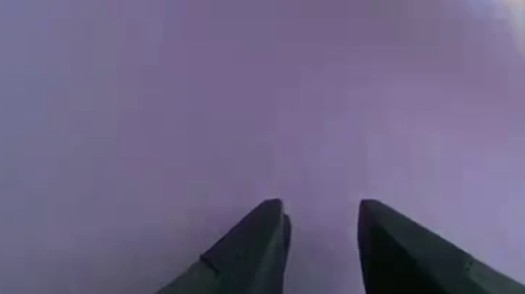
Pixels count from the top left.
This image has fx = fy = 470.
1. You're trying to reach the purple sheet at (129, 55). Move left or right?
Easy: left.
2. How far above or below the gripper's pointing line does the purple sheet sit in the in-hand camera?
I'd say 36 mm up.
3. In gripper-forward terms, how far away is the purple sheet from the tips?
The purple sheet is 21 mm ahead.
